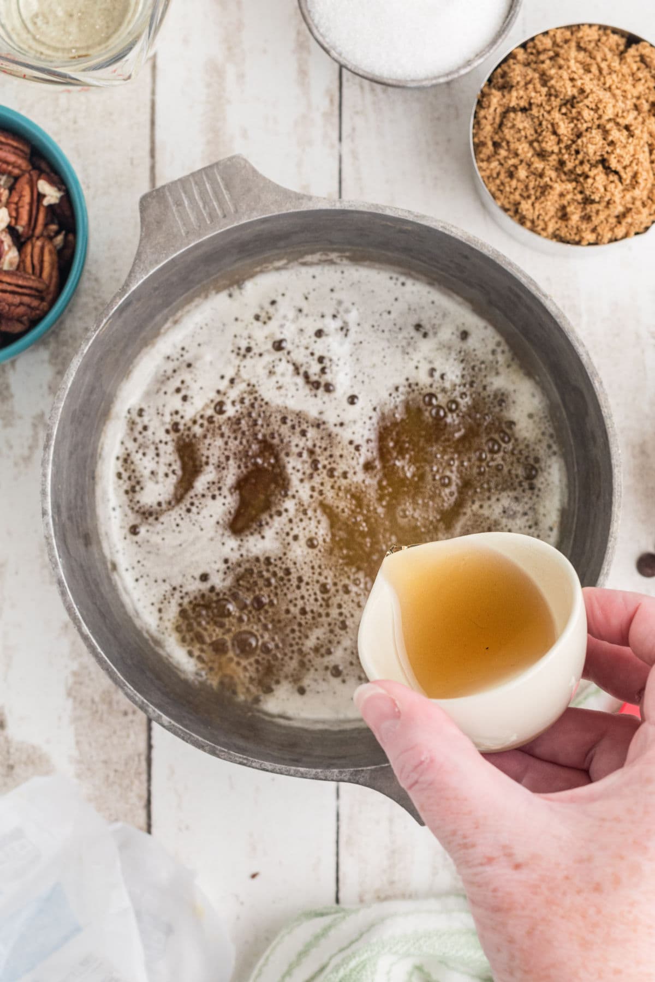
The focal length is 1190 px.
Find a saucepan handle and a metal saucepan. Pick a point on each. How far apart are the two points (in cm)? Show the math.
Saucepan handle: at (204, 209), depth ≈ 45.1 cm
Metal saucepan: at (234, 250), depth ≈ 49.3 cm
Offset in the image plane ≈ 1.1 cm
Depth offset = 49.3 - 45.1 = 4.2 cm
Total distance = √(offset in the image plane² + depth offset²) = √(1.1² + 4.2²) = 4.3 cm
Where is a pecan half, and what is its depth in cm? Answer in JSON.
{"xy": [28, 206], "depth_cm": 48.5}
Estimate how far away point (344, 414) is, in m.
0.514
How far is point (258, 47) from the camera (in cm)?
51.7
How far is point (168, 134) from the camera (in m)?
0.515
